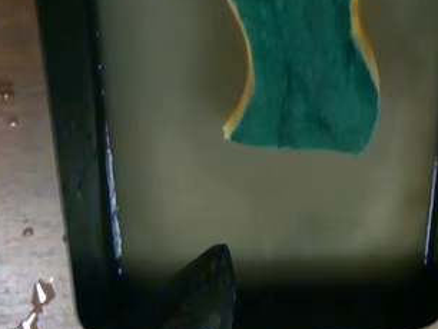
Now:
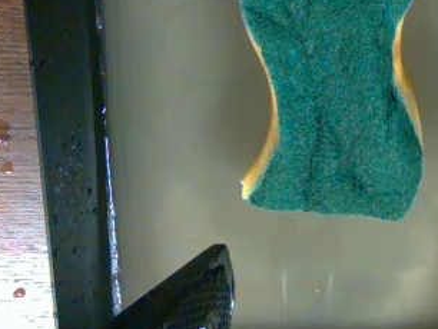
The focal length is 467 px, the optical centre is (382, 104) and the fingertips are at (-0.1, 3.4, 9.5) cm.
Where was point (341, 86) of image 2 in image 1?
[306, 39]
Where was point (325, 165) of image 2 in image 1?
[295, 108]
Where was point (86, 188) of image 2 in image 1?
[87, 135]
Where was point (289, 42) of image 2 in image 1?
[261, 1]
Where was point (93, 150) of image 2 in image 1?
[92, 102]
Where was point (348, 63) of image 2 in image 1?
[311, 19]
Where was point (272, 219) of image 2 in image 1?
[252, 159]
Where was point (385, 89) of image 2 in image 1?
[344, 41]
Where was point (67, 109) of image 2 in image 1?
[70, 66]
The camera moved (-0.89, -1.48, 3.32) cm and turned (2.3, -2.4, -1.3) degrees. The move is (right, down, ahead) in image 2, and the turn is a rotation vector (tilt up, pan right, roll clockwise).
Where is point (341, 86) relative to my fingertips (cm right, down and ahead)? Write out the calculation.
Match in image 1: (306, 39)
Lens distortion: small
Corrected for the turn = (306, 39) rotated by (-2.3, 2.4, 1.3) degrees = (328, 57)
Parallax in y = 57 − 86 = -29 px
Pixels from centre = 57 − 104 = -47 px
Depth = (focal length × move down − pixels from centre × move ahead) ÷ parallax = (467 × (-1.48) − (-47) × 3.32) ÷ (-29) = (-691.16 − (-156.04)) ÷ (-29) = -535.12 ÷ (-29) = 18.5 cm
Right of the camera = (x − centre x) × depth ÷ focal length = (341 − 382) × 18.5 ÷ 467 = -1.6 cm
Down from the camera = (y − centre y) × depth ÷ focal length = (86 − 104) × 18.5 ÷ 467 = -0.7 cm
From the fingertips = (right, down, depth) − fingertips = (-1.6, -0.7, 18.5) − (-0.1, 3.4, 9.5) = (-1.5, -4.1, 9.0) cm
Is that point where the fingertips would close? no
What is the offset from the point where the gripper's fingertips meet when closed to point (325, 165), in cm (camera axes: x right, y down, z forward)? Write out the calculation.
Match in image 1: (295, 108)
Lens distortion: small
Corrected for the turn = (295, 108) rotated by (-2.3, 2.4, 1.3) degrees = (315, 125)
Parallax in y = 125 − 165 = -40 px
Pixels from centre = 125 − 104 = 21 px
Depth = (focal length × move down − pixels from centre × move ahead) ÷ parallax = (467 × (-1.48) − 21 × 3.32) ÷ (-40) = (-691.16 − 69.72) ÷ (-40) = -760.88 ÷ (-40) = 19.0 cm
Right of the camera = (x − centre x) × depth ÷ focal length = (325 − 382) × 19.0 ÷ 467 = -2.3 cm
Down from the camera = (y − centre y) × depth ÷ focal length = (165 − 104) × 19.0 ÷ 467 = 2.5 cm
From the fingertips = (right, down, depth) − fingertips = (-2.3, 2.5, 19.0) − (-0.1, 3.4, 9.5) = (-2.2, -0.9, 9.5) cm
Is that point where the fingertips would close? no
